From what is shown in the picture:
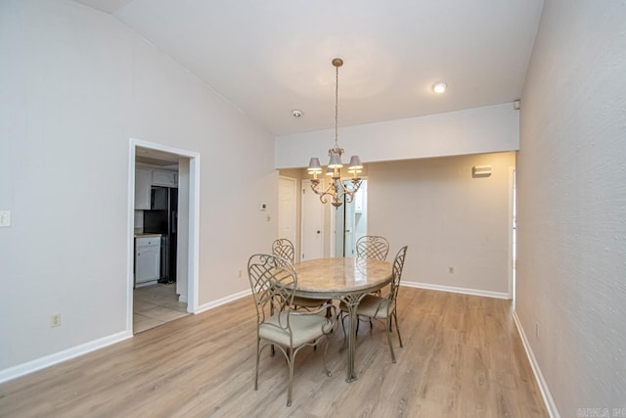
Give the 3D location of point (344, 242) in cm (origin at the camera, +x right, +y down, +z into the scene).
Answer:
(75, 78, 679)

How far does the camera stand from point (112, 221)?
2.97 m

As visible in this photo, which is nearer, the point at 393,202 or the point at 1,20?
the point at 1,20

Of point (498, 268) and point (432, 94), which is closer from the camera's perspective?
point (432, 94)

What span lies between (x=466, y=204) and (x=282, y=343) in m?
4.03

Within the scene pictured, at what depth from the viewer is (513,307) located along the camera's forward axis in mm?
4066

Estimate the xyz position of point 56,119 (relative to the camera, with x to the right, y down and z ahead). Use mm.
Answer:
(-2276, -789, 2564)

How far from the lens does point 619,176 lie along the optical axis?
113 centimetres

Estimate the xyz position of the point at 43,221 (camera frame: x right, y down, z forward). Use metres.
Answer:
(-2.33, 0.11, 2.50)

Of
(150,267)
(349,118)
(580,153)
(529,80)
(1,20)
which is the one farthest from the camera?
(150,267)

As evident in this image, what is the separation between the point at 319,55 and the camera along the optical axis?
10.3 feet

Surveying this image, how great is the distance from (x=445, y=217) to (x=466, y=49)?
2856mm

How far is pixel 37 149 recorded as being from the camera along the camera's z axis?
8.07ft

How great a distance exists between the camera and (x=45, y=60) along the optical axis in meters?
2.49

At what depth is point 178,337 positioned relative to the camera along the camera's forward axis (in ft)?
10.2

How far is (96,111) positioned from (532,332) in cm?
462

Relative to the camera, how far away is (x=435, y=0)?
2.41 metres

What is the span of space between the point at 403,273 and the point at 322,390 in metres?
3.52

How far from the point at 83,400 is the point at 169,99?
3.04 m

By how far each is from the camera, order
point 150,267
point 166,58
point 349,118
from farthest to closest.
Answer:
point 150,267
point 349,118
point 166,58

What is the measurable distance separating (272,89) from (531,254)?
3535 millimetres

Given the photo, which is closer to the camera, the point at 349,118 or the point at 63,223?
the point at 63,223

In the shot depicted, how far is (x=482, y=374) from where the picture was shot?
2410 millimetres
